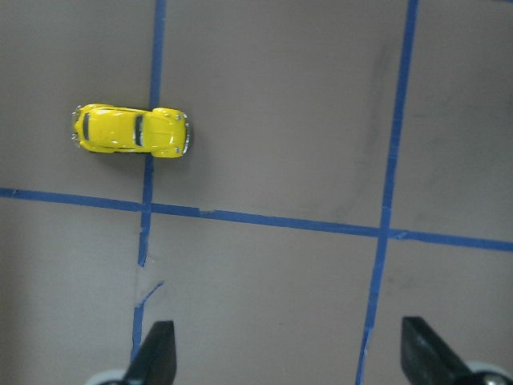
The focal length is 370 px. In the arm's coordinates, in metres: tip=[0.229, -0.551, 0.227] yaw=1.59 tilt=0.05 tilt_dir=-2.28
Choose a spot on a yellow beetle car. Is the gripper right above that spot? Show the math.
Yellow beetle car: pixel (107, 128)
Where the gripper would land: (278, 234)
Offset right in the image ≈ -0.157 m
Offset up in the image ≈ 0.108 m
Image right, in the arm's axes = (cos(yaw), sin(yaw)) = (cos(1.59), sin(1.59)) = (-0.019, 1.000)
Image up, in the arm's axes = (-sin(yaw), cos(yaw)) = (-1.000, -0.019)
Move = offset right * image right + offset up * image up = -0.157 * (-0.019, 1.000) + 0.108 * (-1.000, -0.019) = (-0.105, -0.159) m
New position = tip + move = (0.229, -0.551) + (-0.105, -0.159) = (0.124, -0.710) m
Distance to move = sqrt((-0.105)^2 + (-0.159)^2) = 0.191 m
Lined up (within 0.02 m)? 0.191 >= 0.02, so no
